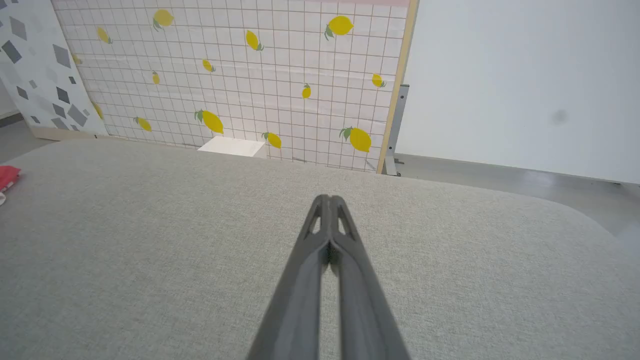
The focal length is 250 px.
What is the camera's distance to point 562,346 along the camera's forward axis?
0.202 metres

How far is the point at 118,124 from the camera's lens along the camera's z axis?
3.596 ft

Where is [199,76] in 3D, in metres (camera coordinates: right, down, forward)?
(-0.441, -0.377, 0.895)

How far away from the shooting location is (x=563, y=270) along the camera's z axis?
271mm

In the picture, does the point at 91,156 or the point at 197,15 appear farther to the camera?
the point at 197,15

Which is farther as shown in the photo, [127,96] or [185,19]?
[127,96]

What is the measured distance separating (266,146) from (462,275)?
86.8 cm

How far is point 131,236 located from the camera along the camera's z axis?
0.274 meters

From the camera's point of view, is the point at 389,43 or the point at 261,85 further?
the point at 261,85

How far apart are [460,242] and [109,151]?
612 mm

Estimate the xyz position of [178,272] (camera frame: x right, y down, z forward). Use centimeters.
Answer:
(-13.9, 9.2, 24.0)

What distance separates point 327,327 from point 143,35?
1.100 meters

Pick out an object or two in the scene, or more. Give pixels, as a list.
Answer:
- garment (8, 176)

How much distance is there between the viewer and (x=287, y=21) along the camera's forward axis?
2.453ft

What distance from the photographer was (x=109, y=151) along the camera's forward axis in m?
0.458

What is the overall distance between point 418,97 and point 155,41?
0.991m

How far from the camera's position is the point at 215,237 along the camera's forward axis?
28.0 centimetres

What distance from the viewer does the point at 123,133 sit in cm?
111.8
